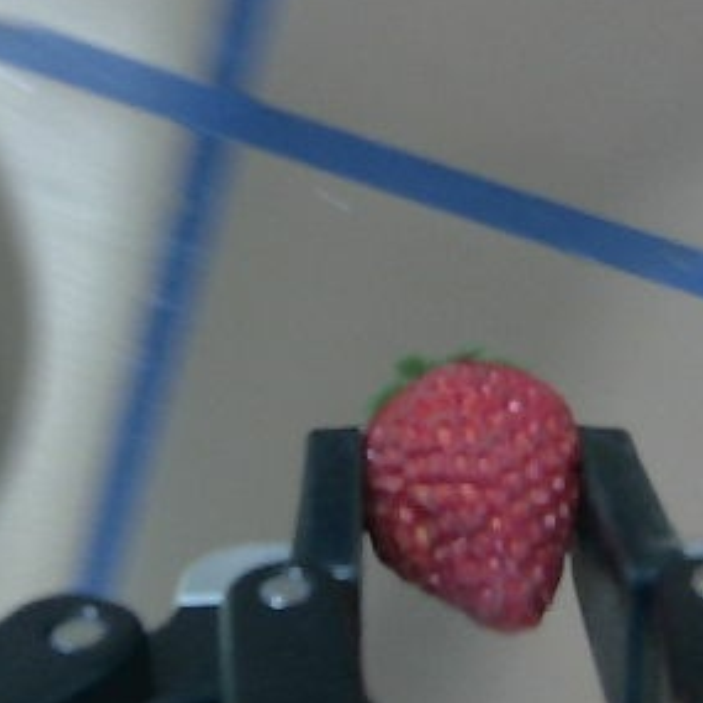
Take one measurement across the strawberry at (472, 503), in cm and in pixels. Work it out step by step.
Actual span ≈ 3.4 cm
Endpoints: (472, 353), (472, 617)
Span in the image = 617 − 353 = 264 px
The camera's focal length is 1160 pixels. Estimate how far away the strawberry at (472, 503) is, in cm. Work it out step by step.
Depth = focal length × actual span / span in the image = 1160 × 3.4 / 264 = 14.9 cm
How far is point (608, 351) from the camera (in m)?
0.247
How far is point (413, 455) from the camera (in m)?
0.145
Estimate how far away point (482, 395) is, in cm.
14.9
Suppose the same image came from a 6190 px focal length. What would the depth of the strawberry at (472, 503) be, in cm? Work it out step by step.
Depth = focal length × actual span / span in the image = 6190 × 3.4 / 264 = 79.7 cm
